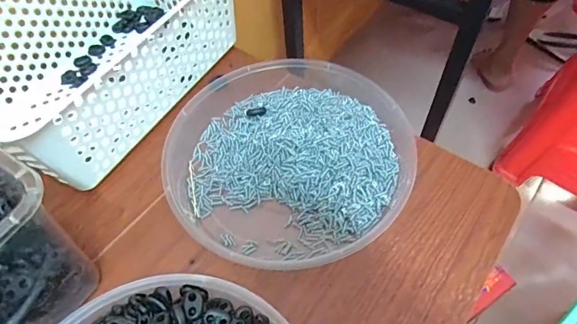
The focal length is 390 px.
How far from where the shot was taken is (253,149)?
385 millimetres

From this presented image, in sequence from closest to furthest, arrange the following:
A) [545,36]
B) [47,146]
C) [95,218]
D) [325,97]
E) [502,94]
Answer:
[47,146], [95,218], [325,97], [502,94], [545,36]

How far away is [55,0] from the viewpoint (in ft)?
1.521

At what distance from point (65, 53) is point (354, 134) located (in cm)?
38.2

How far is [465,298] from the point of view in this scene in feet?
1.041

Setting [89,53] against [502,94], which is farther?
[502,94]

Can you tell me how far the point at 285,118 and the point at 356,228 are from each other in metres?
0.131

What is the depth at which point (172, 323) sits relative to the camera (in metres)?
0.272

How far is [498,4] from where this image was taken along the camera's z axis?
1281mm

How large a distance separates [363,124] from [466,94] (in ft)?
2.894

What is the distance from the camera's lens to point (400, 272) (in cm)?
33.3

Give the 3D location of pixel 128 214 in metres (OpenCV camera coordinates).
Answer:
(-0.154, 0.051, 0.374)

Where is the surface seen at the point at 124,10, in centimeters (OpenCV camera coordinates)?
(-22.9, -21.1, 54.1)

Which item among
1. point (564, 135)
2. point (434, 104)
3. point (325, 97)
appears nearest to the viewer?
point (325, 97)

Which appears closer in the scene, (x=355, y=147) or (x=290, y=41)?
(x=355, y=147)

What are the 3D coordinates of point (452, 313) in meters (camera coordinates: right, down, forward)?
(0.132, 0.122, 0.311)

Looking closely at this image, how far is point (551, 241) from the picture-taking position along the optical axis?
934 mm

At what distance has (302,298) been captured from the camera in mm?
319

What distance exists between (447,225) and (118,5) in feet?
1.638

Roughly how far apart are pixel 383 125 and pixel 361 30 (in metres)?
0.857

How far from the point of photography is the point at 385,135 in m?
0.396

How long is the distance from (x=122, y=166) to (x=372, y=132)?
0.856ft
